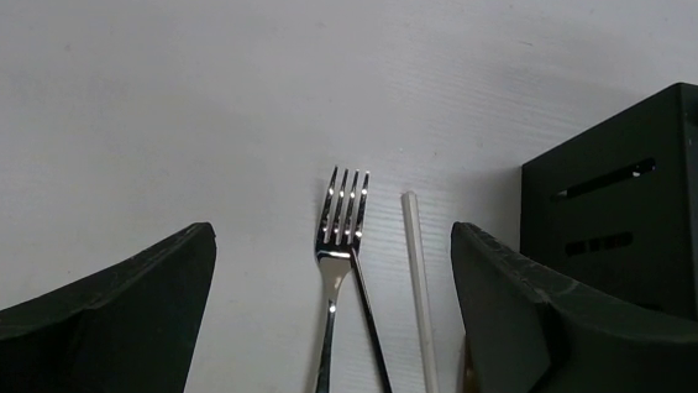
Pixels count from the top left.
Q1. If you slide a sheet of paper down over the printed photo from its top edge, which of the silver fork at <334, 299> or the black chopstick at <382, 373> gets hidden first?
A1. the silver fork

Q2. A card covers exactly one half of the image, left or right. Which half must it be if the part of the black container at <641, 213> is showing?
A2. left

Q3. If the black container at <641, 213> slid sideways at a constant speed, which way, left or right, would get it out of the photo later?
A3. left

